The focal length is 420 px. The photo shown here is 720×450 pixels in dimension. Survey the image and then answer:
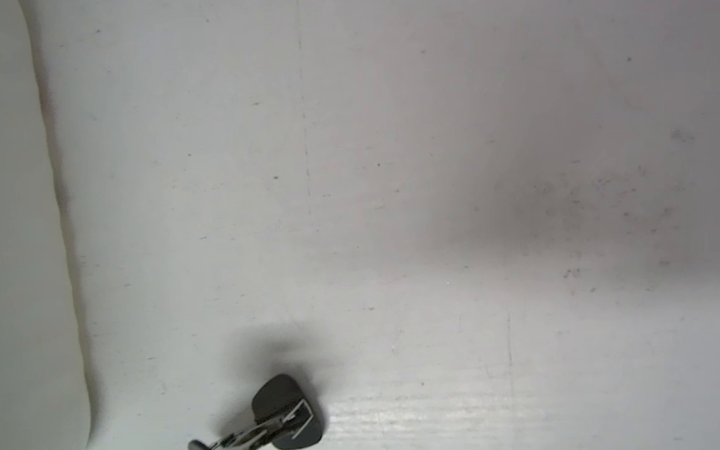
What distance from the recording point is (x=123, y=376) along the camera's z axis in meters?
0.20

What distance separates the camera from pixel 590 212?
127 millimetres

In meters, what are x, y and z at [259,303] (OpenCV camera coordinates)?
(-0.038, 0.029, 0.171)

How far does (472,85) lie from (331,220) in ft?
0.22

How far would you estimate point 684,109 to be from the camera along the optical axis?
11.5 cm

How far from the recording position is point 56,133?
191 millimetres

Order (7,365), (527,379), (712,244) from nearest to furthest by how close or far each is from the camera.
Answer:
(712,244)
(527,379)
(7,365)

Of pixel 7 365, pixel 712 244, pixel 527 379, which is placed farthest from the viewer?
pixel 7 365

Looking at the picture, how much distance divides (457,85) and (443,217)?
4.1 cm

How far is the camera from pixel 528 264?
0.14 metres

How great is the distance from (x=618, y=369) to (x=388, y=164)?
102mm

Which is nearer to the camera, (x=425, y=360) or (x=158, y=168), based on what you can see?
(x=425, y=360)

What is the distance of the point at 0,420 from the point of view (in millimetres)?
157

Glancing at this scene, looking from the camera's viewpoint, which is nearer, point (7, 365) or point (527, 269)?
point (527, 269)

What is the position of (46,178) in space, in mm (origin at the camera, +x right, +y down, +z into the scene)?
(-122, -16, 189)

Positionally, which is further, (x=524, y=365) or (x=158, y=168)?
(x=158, y=168)

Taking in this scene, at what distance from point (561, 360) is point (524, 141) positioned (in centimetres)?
7.1

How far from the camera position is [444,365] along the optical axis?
0.491 feet

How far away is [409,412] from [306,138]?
0.336ft

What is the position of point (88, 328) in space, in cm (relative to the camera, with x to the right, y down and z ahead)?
(-11.6, 4.3, 20.1)

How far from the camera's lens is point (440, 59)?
0.452 ft

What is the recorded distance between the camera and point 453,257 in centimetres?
14.4
